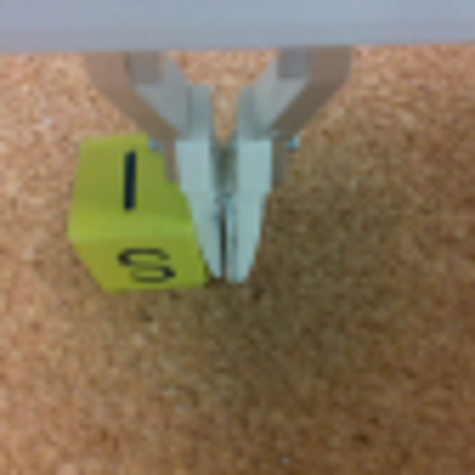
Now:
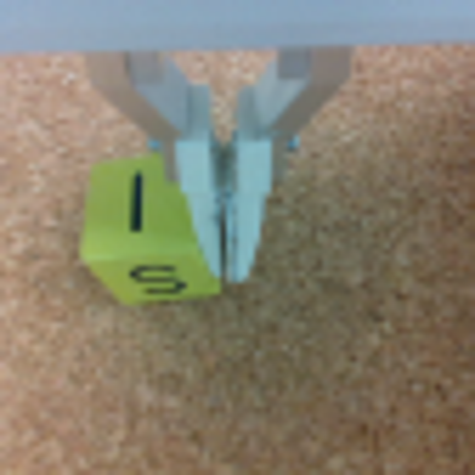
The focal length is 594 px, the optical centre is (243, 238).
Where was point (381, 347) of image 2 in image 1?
[142, 348]
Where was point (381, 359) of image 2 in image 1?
[139, 360]
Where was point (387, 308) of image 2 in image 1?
[157, 307]
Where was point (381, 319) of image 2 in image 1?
[148, 319]
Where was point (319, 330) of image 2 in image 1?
[82, 329]
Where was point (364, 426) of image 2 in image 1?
[105, 430]
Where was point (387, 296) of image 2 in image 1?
[159, 296]
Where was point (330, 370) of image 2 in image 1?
[84, 371]
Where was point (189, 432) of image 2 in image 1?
out of view
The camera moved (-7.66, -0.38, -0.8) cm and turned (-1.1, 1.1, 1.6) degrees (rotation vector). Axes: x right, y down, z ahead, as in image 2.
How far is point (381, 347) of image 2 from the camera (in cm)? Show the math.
In image 1: (142, 348)
Lens distortion: small
With the camera's turn undone = (142, 348) rotated by (1.1, -1.1, -1.6) degrees = (134, 340)
Shift in x = 134 - 381 = -247 px
Pixels from centre = 134 - 243 = -109 px
Depth = (focal length * move right - pixels from centre * move ahead) / shift = (594 * (-7.66) - (-109) * (-0.8)) / (-247) = (-4550.04 - 87.2) / (-247) = -4637.24 / (-247) = 18.8 cm
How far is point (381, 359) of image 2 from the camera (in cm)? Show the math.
In image 1: (139, 360)
Lens distortion: small
With the camera's turn undone = (139, 360) rotated by (1.1, -1.1, -1.6) degrees = (131, 352)
Shift in x = 131 - 381 = -250 px
Pixels from centre = 131 - 243 = -112 px
Depth = (focal length * move right - pixels from centre * move ahead) / shift = (594 * (-7.66) - (-112) * (-0.8)) / (-250) = (-4550.04 - 89.6) / (-250) = -4639.64 / (-250) = 18.6 cm
